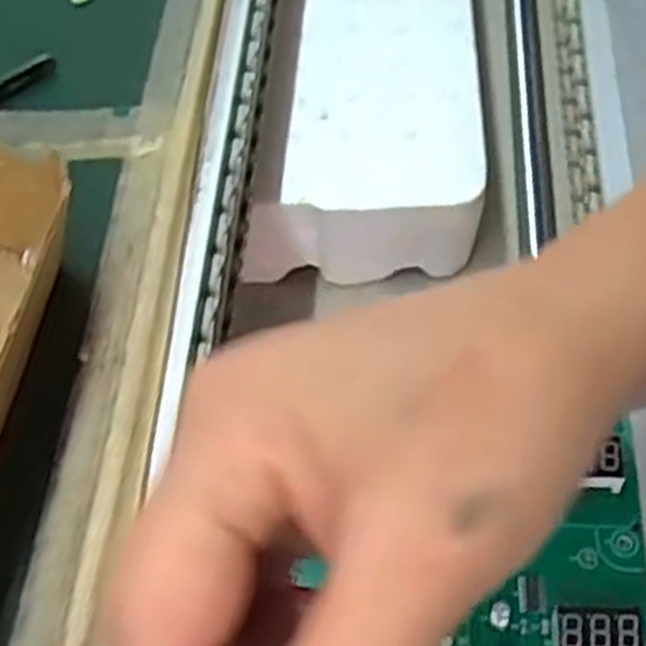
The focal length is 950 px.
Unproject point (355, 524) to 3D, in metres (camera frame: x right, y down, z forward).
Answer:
(0.006, 0.034, 0.163)

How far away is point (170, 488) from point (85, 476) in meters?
0.132

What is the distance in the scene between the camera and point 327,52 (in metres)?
0.476

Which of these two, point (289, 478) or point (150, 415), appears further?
point (150, 415)

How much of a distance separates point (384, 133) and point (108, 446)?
0.705 ft

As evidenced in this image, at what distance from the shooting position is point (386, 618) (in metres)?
0.159

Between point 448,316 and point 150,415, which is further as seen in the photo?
point 150,415

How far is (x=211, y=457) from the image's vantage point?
161 mm

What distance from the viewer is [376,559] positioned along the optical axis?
161 millimetres

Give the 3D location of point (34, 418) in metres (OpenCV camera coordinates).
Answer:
(-0.084, 0.028, 0.288)

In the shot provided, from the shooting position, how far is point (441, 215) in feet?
1.366

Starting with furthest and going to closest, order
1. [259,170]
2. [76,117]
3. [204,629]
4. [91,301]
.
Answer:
[259,170] → [76,117] → [91,301] → [204,629]

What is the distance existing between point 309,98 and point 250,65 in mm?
49

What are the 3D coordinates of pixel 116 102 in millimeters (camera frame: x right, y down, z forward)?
(-78, -83, 372)

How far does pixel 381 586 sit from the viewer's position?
0.525ft

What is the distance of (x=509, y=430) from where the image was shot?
0.163m

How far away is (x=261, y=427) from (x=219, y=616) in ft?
0.104

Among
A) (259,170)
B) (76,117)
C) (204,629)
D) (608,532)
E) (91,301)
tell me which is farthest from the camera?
(259,170)

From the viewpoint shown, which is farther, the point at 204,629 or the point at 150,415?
the point at 150,415

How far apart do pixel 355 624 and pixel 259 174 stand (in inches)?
10.96

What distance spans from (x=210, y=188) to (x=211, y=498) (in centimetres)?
21.5

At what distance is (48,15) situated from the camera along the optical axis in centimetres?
41.1

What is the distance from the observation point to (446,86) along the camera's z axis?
1.465 feet
